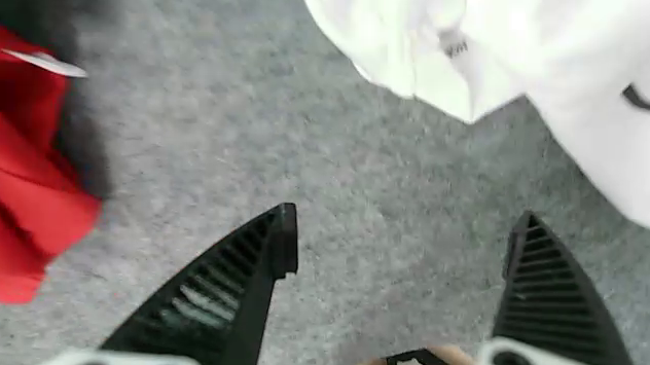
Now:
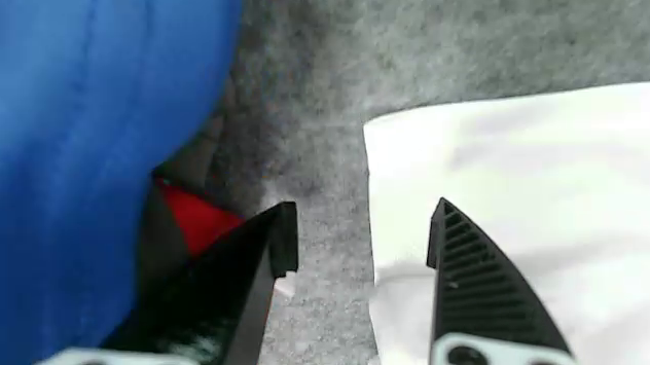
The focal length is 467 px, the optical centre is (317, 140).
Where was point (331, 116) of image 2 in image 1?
out of view
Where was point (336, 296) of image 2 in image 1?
[172, 143]
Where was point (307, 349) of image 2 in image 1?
[165, 209]
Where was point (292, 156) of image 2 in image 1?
out of view
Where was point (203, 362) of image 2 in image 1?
on the gripper
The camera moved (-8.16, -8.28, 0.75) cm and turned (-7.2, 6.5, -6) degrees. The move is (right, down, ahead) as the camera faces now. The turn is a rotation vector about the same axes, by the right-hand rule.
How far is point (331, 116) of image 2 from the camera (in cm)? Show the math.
Match in image 1: out of view, so can't triangulate
Depth ≈ 12.6 cm
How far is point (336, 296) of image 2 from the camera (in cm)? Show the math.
Match in image 1: (172, 143)
Lens distortion: small
With the camera's turn undone = (172, 143) rotated by (7.2, -6.5, 6) degrees = (114, 64)
Parallax in y = 64 − 296 = -232 px
Pixels from centre = 64 − 140 = -76 px
Depth = (focal length × move down − pixels from centre × move ahead) ÷ parallax = (467 × (-8.28) − (-76) × 0.75) ÷ (-232) = (-3866.76 − (-57)) ÷ (-232) = -3809.76 ÷ (-232) = 16.4 cm
